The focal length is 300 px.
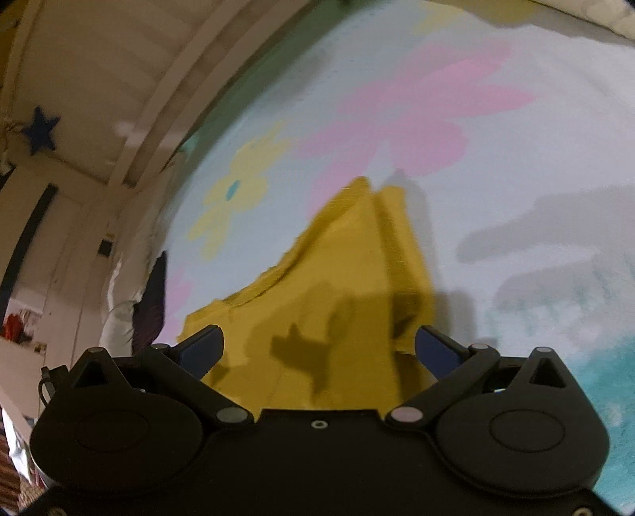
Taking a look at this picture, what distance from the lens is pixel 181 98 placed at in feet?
2.860

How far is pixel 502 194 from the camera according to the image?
0.573 ft

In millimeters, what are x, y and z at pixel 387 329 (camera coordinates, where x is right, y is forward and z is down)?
(44, 196, 42)

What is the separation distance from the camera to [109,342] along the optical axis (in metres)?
0.677

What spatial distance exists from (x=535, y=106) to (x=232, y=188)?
50.0 centimetres

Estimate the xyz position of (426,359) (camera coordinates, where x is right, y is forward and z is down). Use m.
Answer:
(0.044, 0.117, 0.039)

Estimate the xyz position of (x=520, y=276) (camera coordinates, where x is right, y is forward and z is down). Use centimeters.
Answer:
(11.9, 15.1, 0.6)

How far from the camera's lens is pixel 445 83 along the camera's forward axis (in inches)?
9.57

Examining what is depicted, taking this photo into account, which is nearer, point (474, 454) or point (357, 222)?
point (474, 454)

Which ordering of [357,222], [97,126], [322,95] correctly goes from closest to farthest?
1. [357,222]
2. [322,95]
3. [97,126]

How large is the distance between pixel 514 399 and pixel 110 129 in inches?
53.98

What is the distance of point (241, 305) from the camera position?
0.349 metres

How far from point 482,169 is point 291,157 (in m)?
0.287

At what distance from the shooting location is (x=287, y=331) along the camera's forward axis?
27.2 centimetres

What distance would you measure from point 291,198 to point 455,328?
0.265m

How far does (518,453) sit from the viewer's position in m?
0.039

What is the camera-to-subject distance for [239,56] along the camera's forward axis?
76.8cm

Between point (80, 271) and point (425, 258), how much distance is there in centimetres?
123.8

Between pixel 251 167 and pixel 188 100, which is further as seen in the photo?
pixel 188 100

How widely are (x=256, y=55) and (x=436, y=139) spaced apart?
85.7cm

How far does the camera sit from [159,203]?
0.945m

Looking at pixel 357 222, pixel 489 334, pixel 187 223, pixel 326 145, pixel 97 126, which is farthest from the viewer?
pixel 97 126

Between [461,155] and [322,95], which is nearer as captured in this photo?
[461,155]
